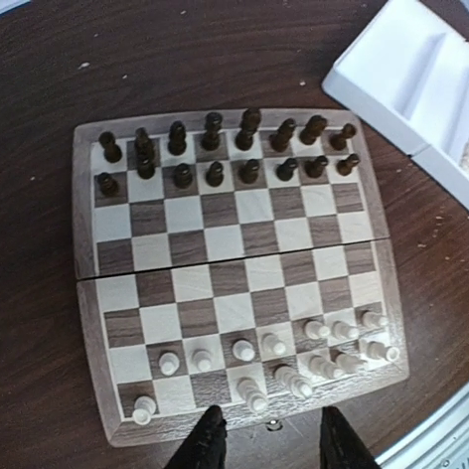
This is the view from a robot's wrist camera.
Exercise: find the lateral displacement from the fingertips to the pawn at (346, 164). Answer in m. Return JSON. Positive means right.
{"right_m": 0.068}
Exercise: find the lateral displacement from the fingertips to the board at (198, 267). Answer in m. Return JSON. Use signs: + is right.
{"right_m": -0.062}
To point my fingers straight at the pawn at (346, 164), up or down in my image? Return JSON.
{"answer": "up"}
